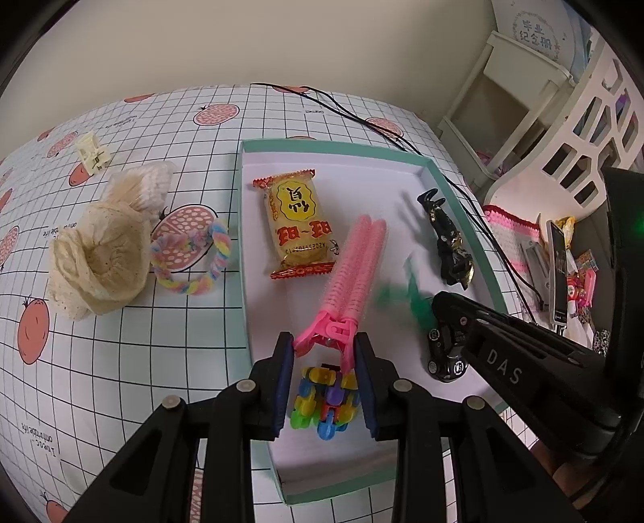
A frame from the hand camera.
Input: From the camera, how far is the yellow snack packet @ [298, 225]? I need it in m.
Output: Approx. 0.178m.
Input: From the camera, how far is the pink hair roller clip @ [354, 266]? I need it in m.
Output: Approx. 0.138m.
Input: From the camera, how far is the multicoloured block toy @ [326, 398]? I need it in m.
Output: Approx. 0.122m.
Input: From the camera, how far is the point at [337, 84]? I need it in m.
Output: Approx. 0.386m.
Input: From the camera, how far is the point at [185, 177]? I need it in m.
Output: Approx. 0.213m.
